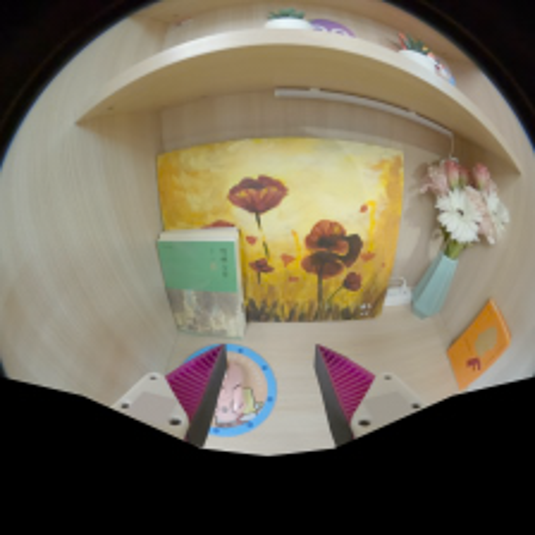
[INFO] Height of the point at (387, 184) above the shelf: 0.32 m.
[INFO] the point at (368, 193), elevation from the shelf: 0.30 m.
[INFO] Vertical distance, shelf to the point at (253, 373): 0.00 m.
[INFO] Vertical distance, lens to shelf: 0.41 m.
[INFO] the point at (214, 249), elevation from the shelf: 0.21 m.
